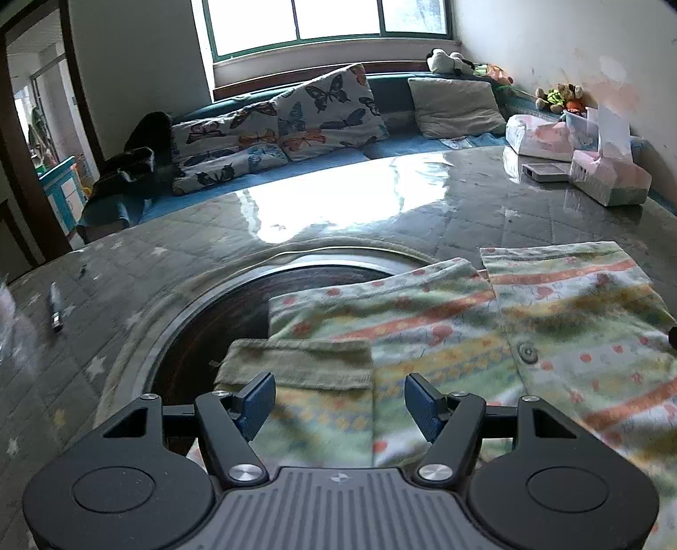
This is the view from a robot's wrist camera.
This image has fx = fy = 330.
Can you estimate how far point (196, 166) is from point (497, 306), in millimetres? Just about 1653 millimetres.
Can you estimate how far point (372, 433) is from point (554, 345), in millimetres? Just about 135 millimetres.
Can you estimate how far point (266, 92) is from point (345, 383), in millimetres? Just about 1900 millimetres.
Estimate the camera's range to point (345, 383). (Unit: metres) Looks like 0.188 metres.
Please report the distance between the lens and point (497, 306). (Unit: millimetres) 215 millimetres, roughly.
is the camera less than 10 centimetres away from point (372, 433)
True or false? False.
